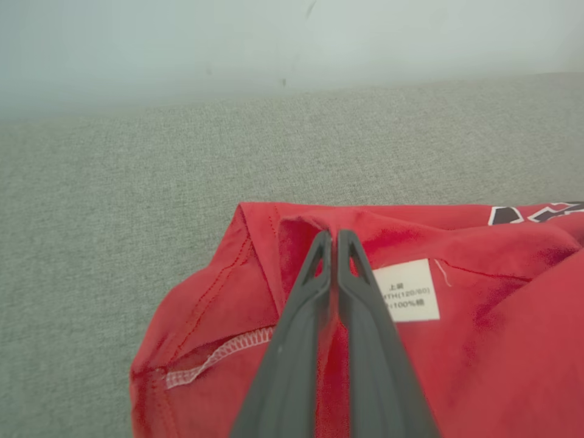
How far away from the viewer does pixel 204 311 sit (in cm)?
13.4

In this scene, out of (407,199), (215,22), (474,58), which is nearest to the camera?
(407,199)

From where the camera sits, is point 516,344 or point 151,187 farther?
point 151,187

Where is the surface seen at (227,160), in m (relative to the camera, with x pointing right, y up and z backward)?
(-0.041, 0.038, -0.196)

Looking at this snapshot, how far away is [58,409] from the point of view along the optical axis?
12.0cm

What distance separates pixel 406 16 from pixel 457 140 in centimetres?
22.9

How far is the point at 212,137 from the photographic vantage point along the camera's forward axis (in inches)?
8.24

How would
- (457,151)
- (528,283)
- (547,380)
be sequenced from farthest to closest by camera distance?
1. (457,151)
2. (528,283)
3. (547,380)

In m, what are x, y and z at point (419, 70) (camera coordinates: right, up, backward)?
(0.191, 0.225, -0.425)

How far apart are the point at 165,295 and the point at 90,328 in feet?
0.108

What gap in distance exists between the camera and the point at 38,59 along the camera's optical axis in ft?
1.000

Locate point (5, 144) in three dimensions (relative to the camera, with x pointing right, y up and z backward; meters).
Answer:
(-0.179, 0.047, -0.199)

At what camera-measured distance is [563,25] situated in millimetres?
407

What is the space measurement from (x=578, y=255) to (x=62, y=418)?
0.235 meters

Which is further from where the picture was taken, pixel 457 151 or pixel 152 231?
pixel 457 151

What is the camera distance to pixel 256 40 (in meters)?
0.339

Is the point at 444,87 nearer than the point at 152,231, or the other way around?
the point at 152,231

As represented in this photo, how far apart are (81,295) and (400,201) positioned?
17.8cm

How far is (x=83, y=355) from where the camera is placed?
130 mm

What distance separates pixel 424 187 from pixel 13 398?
23.6 cm

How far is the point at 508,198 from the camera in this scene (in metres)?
0.192

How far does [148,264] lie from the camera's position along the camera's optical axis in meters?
0.153

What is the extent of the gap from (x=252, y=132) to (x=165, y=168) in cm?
6.3
